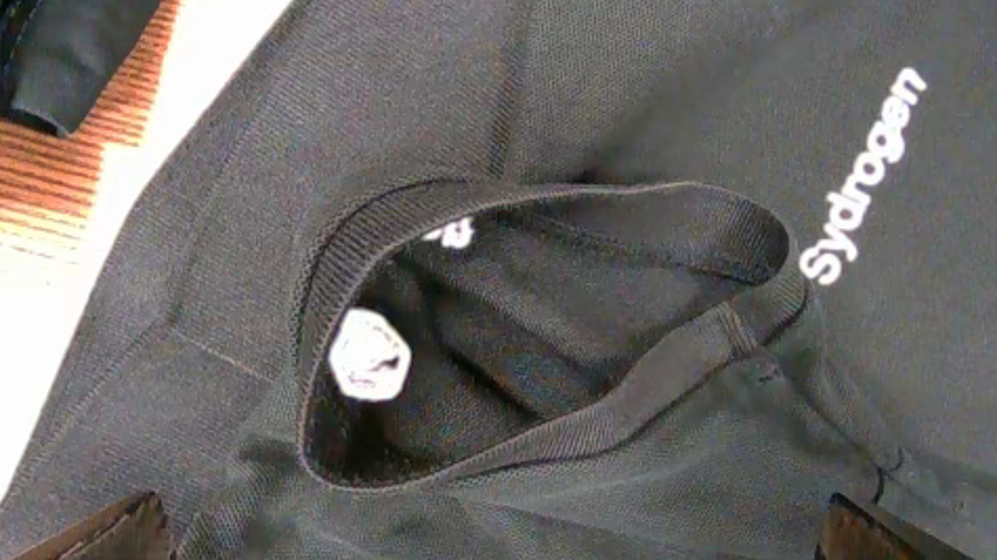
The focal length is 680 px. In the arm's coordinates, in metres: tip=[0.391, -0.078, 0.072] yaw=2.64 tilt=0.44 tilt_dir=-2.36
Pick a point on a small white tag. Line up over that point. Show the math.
Small white tag: at (370, 351)
Where the gripper would land: (461, 427)
Error right in the image ~ -0.019 m
Error up in the image ~ 0.020 m
Image right, in the arm's axes = (cos(yaw), sin(yaw)) = (cos(2.64), sin(2.64)) = (-0.877, 0.481)
Image up, in the arm's axes = (-sin(yaw), cos(yaw)) = (-0.481, -0.877)
Move = error right * image right + error up * image up = -0.019 * (-0.877, 0.481) + 0.020 * (-0.481, -0.877) = (0.007, -0.027) m
Target = tip + move = (0.391, -0.078) + (0.007, -0.027) = (0.398, -0.105) m
Length of the move = sqrt(0.007**2 + (-0.027)**2) = 0.028 m
Lined up to begin with (within 0.02 m)? 0.028 >= 0.02, so no
